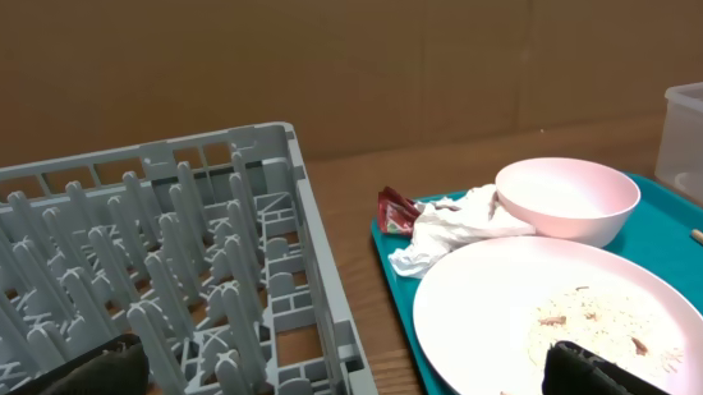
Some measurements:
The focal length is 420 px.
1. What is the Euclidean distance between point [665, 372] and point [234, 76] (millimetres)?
Around 527 mm.
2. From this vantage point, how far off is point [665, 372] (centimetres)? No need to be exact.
That's 25 cm.
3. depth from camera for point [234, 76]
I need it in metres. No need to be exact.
It's 0.55 m away.
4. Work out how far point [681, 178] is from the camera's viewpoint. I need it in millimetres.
About 432 mm.
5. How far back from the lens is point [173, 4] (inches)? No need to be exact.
Somewhere near 20 in.
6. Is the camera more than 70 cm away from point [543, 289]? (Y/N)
N
